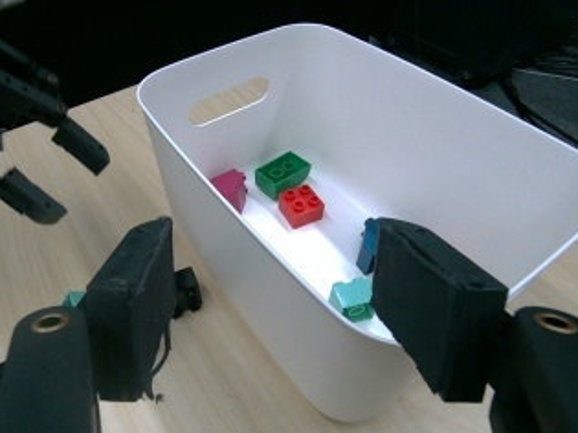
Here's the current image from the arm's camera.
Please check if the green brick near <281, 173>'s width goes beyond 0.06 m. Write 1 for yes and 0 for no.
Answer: 0
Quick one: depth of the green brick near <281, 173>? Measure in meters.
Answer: 0.39
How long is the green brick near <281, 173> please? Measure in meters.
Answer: 0.05
